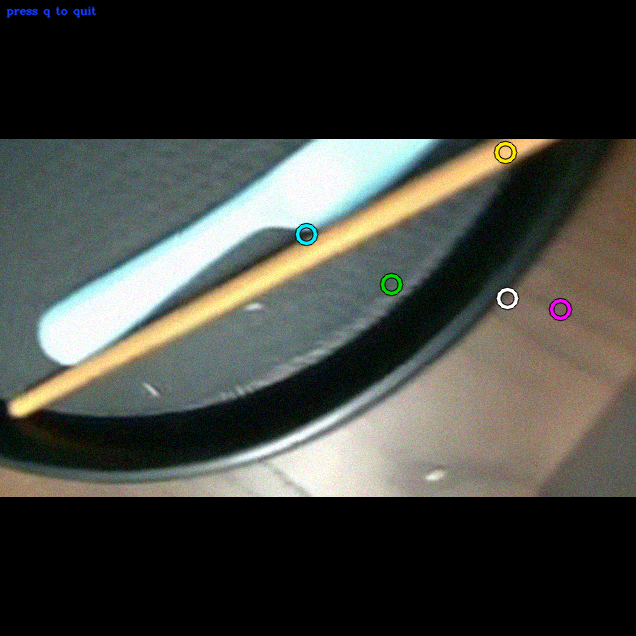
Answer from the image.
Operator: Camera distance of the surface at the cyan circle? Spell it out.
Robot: nine inches
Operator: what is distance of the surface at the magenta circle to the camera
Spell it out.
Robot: nine inches
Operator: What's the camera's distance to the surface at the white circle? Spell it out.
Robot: nine inches
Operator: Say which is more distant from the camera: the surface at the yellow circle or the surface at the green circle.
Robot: the surface at the green circle
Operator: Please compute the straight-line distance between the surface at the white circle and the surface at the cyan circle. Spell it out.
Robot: two inches
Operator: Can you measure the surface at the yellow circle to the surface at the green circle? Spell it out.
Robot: two inches
